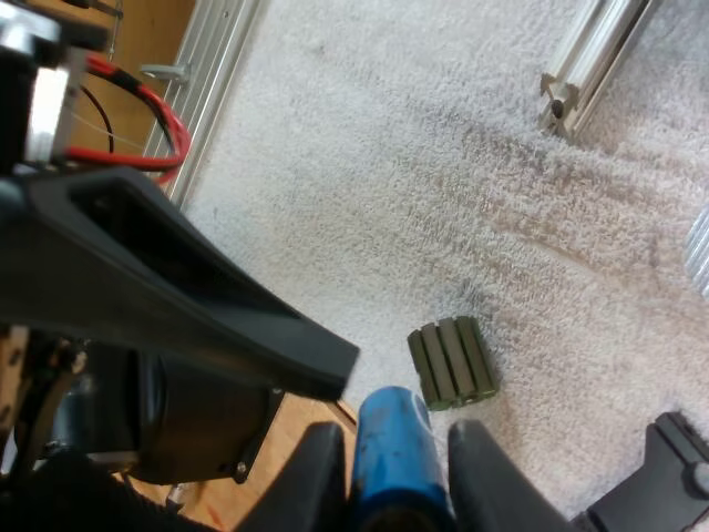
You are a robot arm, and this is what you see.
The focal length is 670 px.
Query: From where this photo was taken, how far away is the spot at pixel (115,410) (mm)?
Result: 418 millimeters
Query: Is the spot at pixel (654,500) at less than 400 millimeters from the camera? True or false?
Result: True
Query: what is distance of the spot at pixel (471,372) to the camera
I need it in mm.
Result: 346 millimeters
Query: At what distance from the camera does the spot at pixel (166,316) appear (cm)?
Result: 13.2 centimeters
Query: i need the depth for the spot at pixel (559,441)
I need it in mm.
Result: 337 millimeters
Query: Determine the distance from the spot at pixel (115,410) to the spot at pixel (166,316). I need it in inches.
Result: 12.5 inches
